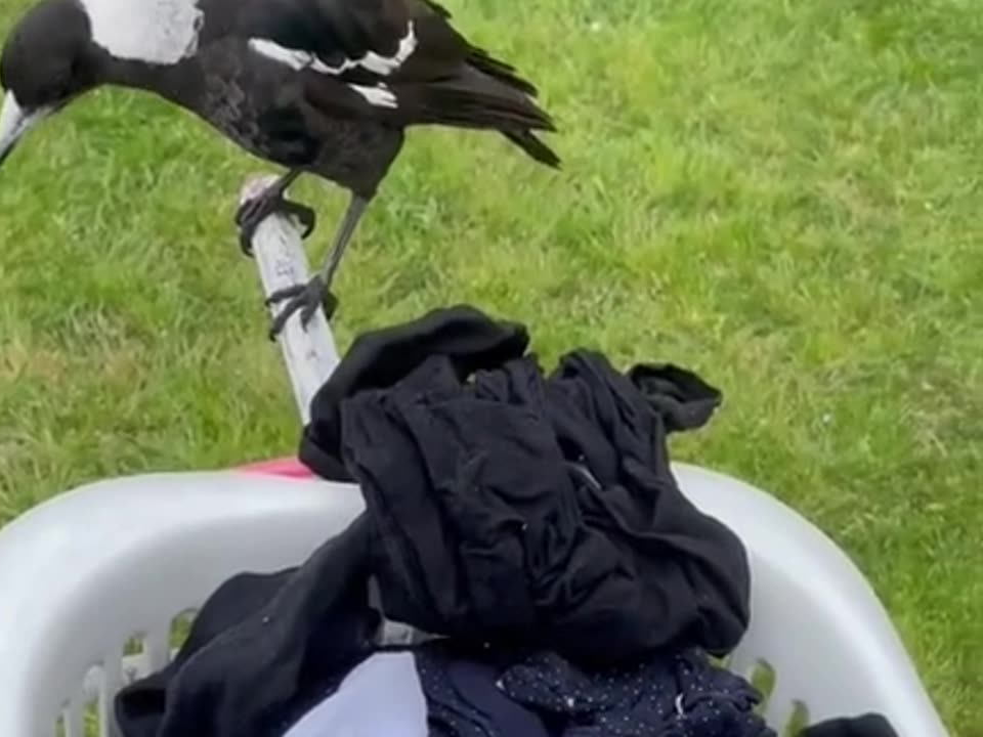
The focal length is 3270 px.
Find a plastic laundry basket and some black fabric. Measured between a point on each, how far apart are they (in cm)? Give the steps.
Plastic laundry basket: at (251, 519), depth ≈ 147.2 cm
Black fabric: at (467, 527), depth ≈ 133.9 cm
Offset across the image ≈ 9.2 cm
Depth offset = 147.2 - 133.9 = 13.3 cm
Straight-line distance = sqrt(offset across the image^2 + depth offset^2) = sqrt(9.2^2 + 13.3^2) = 16.2 cm
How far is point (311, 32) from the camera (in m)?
1.83
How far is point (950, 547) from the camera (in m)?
2.09
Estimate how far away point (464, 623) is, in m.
1.35
